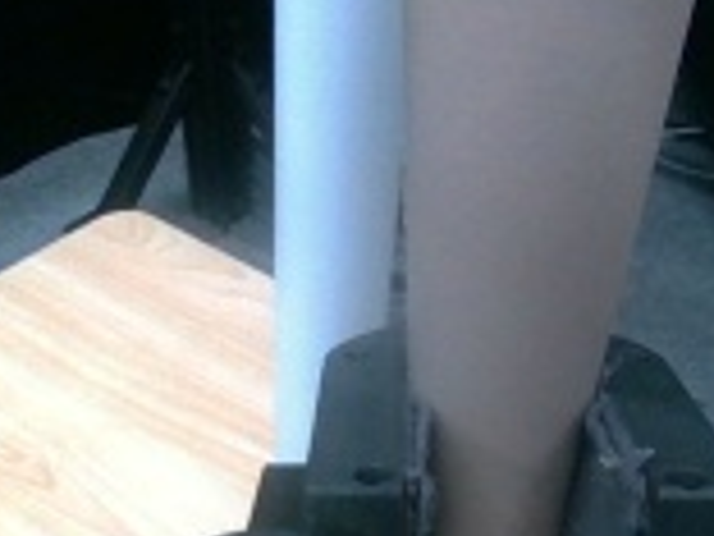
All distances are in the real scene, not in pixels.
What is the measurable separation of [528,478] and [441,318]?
0.018 m

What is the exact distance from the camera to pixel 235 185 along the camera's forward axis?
5.499ft

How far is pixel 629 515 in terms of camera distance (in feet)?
0.246

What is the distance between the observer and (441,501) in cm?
8.9

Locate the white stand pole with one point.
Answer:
[336,116]

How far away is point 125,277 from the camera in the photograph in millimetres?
624

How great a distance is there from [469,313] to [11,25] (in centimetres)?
145.8

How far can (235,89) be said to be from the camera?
62.16 inches

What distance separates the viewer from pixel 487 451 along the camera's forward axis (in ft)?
0.278

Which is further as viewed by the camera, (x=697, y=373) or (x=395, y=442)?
(x=697, y=373)

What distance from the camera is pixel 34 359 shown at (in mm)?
560

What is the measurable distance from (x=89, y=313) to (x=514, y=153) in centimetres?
55.4

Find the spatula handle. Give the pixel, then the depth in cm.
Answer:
(519, 281), 7.5 cm

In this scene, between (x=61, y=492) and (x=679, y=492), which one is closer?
(x=679, y=492)

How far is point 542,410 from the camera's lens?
0.270ft

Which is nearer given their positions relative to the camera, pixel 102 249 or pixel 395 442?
pixel 395 442

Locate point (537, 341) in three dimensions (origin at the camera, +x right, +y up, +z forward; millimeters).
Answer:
(14, -6, 78)

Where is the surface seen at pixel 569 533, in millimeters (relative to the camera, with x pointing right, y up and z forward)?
(20, -25, 90)
